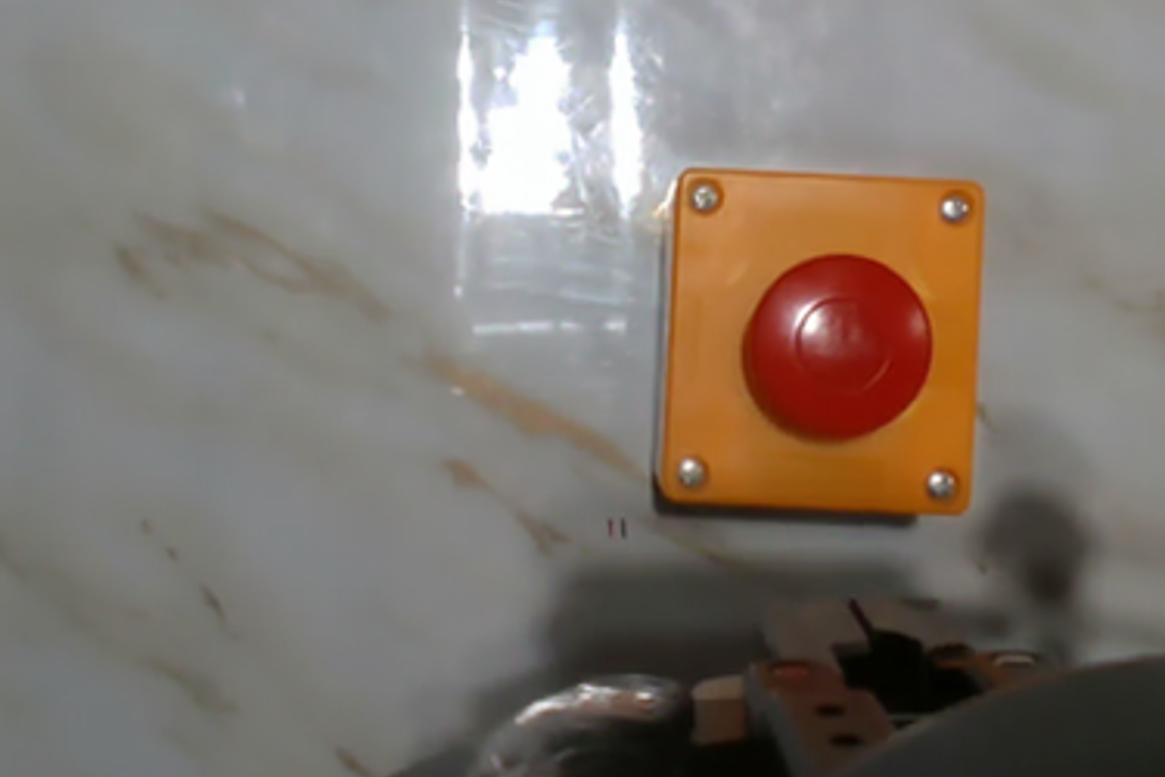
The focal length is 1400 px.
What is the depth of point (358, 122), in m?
0.391
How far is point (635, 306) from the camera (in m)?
0.392
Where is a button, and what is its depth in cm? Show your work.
Pixel: (834, 343)
Opposite edges: (744, 348), (930, 348)
Size in pixels = 930 - 744 = 186 px
Actual size ≈ 4.1 cm
Depth = focal length · actual size / size in pixels = 1400 · 4.1 / 186 = 30.9 cm
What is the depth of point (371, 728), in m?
0.390
